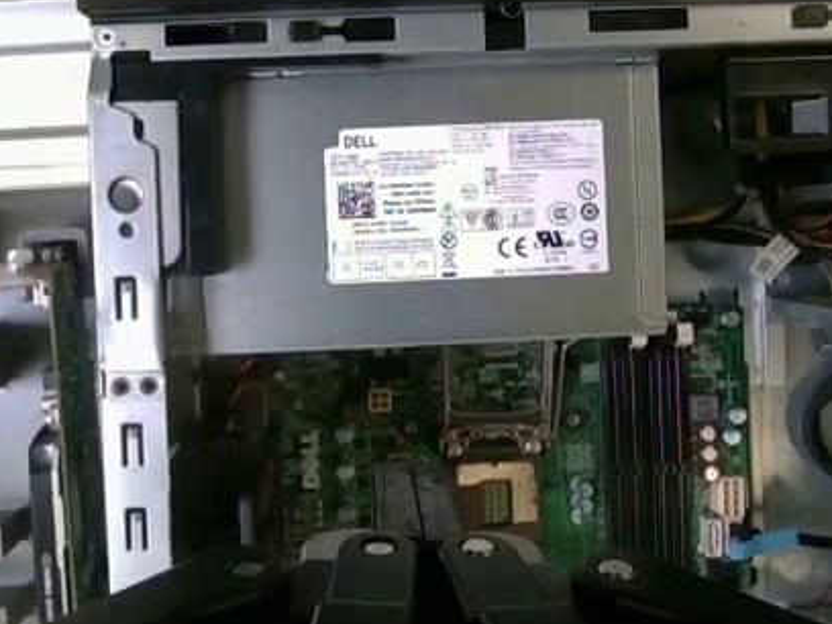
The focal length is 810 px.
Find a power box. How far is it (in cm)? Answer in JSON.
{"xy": [427, 211], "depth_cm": 22.3}
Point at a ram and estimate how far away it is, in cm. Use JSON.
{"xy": [645, 445], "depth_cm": 36.5}
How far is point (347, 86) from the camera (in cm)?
22.3
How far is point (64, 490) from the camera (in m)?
0.300
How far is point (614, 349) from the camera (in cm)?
36.3
